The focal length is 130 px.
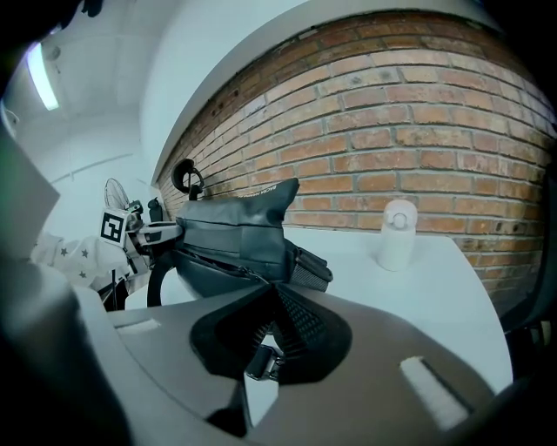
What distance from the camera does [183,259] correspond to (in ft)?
0.687

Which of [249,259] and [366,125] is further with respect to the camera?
[366,125]

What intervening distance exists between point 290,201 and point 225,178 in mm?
621

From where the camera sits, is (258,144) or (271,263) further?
(258,144)

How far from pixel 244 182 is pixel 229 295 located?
0.576 m

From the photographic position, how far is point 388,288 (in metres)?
0.184

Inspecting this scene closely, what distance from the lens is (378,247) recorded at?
294 millimetres

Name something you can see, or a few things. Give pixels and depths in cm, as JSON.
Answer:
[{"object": "bag", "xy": [239, 231], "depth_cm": 16.1}, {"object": "white bottle", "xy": [399, 233], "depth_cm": 18.4}]

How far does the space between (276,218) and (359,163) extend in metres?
0.328

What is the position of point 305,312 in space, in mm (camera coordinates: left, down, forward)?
(-16, 57, 72)

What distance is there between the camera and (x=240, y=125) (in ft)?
1.583

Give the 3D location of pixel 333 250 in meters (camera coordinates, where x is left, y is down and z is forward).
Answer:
(-0.153, 0.082, 0.346)

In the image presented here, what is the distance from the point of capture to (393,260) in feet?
0.668

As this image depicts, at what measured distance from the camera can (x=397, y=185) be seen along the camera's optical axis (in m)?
0.279

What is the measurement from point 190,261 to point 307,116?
485 mm

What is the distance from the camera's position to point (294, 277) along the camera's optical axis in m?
0.129

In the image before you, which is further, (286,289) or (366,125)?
(366,125)

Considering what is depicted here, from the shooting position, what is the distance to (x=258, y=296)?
0.285ft
